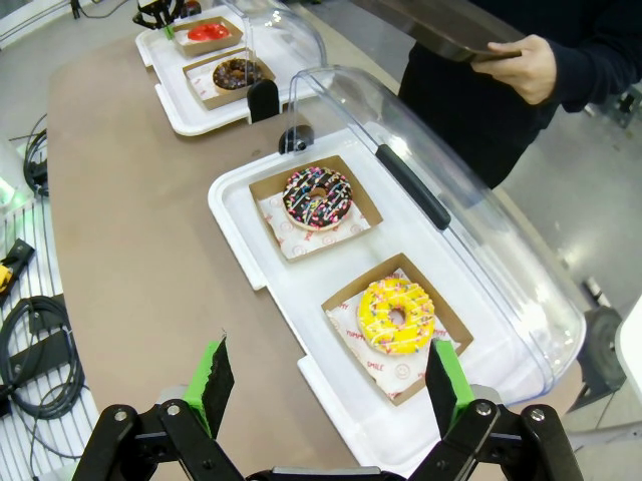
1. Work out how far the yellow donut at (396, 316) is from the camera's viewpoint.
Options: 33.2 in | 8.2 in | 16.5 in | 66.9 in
16.5 in
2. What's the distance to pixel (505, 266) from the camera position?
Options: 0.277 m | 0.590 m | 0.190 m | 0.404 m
0.277 m
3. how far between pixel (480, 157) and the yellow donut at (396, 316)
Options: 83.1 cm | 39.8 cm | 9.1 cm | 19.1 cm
39.8 cm
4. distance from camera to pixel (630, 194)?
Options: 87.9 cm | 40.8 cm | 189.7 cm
189.7 cm
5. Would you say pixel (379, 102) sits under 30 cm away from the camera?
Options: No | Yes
No
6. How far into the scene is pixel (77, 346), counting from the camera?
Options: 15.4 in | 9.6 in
15.4 in
